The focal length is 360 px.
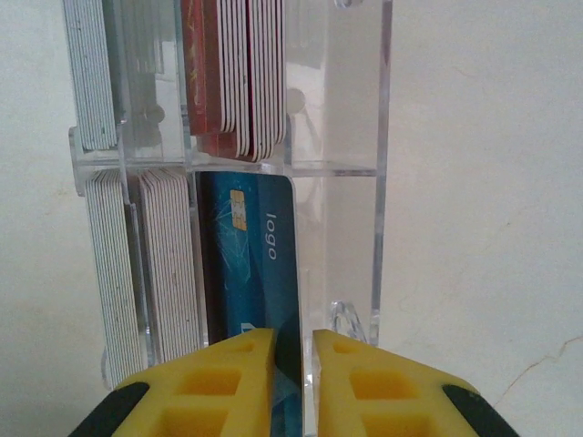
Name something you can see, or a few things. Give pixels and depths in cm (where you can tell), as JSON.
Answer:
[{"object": "teal-blue plastic card", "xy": [254, 264], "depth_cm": 9.3}, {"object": "clear plastic compartment box", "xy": [382, 137]}]

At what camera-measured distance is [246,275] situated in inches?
3.82

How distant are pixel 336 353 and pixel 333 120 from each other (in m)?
0.123

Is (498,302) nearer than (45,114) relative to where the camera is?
No

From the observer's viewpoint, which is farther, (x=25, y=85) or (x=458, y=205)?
(x=458, y=205)

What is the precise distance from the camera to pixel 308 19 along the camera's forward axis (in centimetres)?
15.9

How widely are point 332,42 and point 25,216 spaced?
0.163 m

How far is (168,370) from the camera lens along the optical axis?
0.069m

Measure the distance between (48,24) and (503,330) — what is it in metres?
0.279

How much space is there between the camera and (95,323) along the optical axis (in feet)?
0.589

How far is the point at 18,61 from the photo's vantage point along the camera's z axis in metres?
0.152

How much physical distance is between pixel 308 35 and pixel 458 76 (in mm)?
78

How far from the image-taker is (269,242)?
0.086 meters

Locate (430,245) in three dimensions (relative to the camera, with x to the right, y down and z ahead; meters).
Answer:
(0.076, 0.014, 0.192)

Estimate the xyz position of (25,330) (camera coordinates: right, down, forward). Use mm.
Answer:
(-131, 55, 176)

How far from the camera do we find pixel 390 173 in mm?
181

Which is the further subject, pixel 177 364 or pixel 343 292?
pixel 343 292

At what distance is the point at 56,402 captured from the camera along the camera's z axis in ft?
0.610
